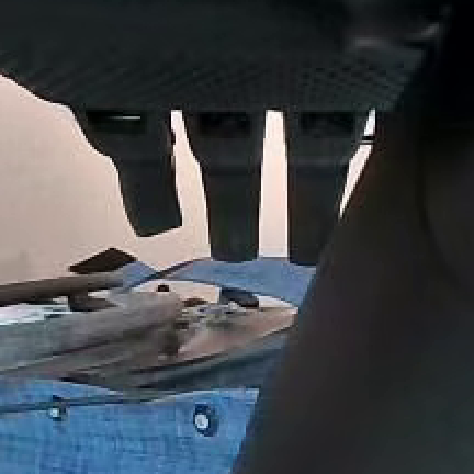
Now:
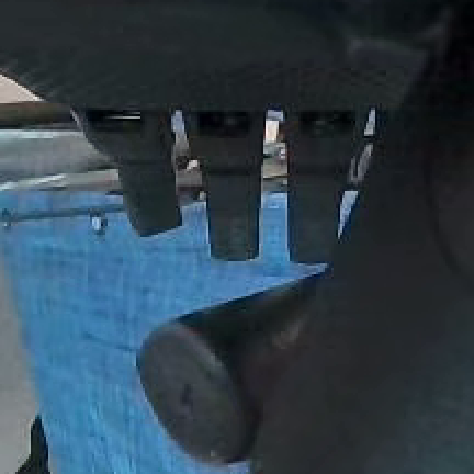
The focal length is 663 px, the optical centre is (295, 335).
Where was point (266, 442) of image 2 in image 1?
on the gripper
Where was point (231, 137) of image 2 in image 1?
on the gripper
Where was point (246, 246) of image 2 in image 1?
on the gripper
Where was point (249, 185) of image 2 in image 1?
on the gripper
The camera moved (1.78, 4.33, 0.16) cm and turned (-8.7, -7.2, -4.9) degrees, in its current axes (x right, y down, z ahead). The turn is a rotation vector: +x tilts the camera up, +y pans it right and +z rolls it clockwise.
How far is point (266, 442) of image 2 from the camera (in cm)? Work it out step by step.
In image 1: it moves with the camera, so can't triangulate
Depth ~ 6.9 cm
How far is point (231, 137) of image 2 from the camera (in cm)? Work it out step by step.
In image 1: it moves with the camera, so can't triangulate
Depth ~ 12.3 cm
